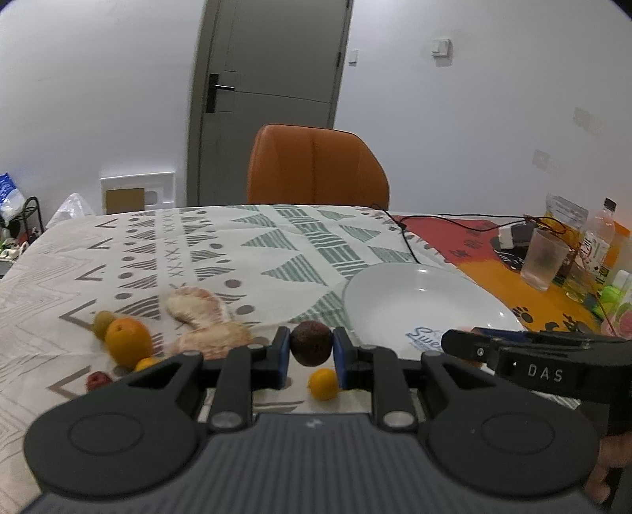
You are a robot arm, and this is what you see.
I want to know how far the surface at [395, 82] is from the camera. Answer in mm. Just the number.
1165

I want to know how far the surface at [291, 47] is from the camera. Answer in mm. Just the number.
1367

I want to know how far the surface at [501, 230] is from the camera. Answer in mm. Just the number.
586

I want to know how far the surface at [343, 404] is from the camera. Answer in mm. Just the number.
202

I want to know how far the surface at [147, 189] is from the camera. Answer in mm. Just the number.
1417

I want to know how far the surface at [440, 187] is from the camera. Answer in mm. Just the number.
1051

